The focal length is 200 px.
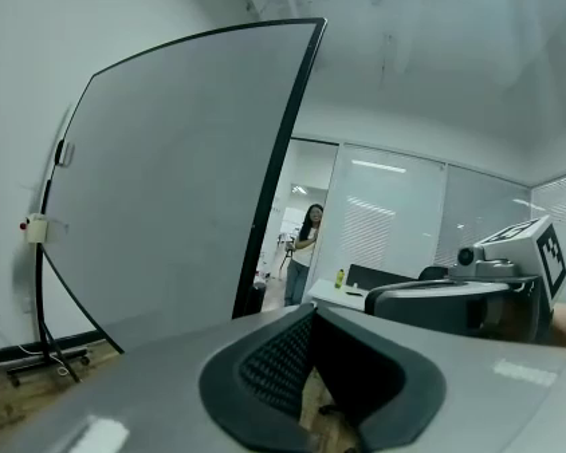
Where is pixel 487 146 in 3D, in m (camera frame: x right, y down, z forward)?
(2.568, -0.985, 1.671)

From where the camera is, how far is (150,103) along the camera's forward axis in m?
0.464

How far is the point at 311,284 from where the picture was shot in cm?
231.4

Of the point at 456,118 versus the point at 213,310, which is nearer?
the point at 213,310

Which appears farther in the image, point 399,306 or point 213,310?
point 213,310

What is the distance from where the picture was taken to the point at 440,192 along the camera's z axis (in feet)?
6.183

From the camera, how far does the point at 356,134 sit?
7.433 ft

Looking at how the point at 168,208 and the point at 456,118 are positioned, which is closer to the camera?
the point at 168,208

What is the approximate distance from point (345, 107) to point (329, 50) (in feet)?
2.960

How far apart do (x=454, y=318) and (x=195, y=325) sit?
0.389 metres

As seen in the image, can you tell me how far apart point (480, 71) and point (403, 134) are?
5.018 ft

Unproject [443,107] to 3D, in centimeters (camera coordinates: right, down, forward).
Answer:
(206.4, -155.2, 188.1)

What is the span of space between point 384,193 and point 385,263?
0.804 meters

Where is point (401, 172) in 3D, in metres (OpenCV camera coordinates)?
(1.379, -0.629, 2.055)

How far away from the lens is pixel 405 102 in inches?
81.14

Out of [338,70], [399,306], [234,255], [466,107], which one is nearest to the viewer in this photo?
[399,306]

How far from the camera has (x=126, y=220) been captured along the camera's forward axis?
44.2 cm

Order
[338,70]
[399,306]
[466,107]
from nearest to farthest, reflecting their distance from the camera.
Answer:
[399,306] → [466,107] → [338,70]

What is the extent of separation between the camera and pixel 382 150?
83.96 inches

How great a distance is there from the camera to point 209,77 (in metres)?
0.399

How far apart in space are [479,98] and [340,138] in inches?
85.19

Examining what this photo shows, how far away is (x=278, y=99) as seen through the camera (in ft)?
1.084

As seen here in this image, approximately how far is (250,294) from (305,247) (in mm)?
2109
